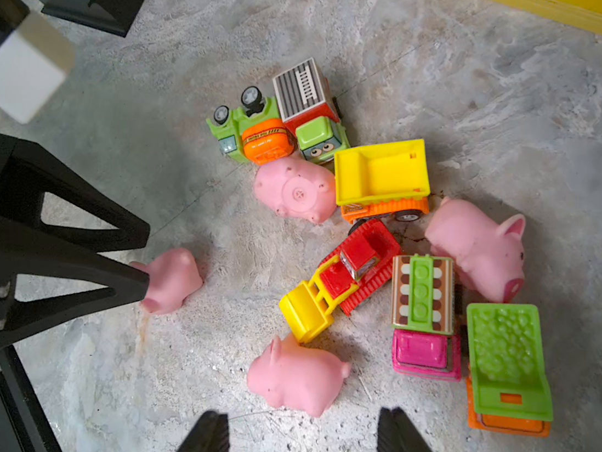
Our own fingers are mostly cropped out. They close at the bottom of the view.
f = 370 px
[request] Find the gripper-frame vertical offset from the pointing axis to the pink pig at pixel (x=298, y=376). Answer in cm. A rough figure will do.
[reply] 5 cm down
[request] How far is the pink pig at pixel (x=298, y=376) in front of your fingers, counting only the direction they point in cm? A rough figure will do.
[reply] Approximately 6 cm
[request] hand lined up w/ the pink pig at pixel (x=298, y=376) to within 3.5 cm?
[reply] No
